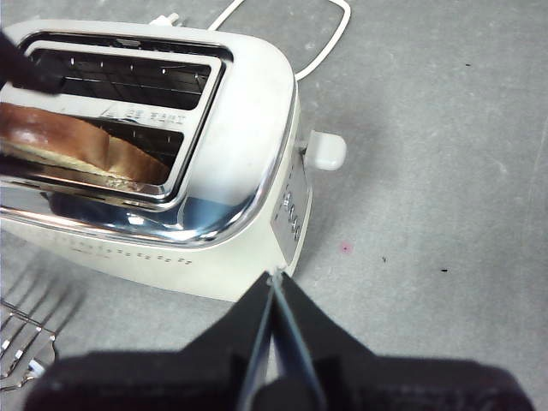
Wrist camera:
The camera sees the cream lever knob at a depth of 27.2 centimeters.
The real-world width of the cream lever knob is close to 2.8 centimeters.
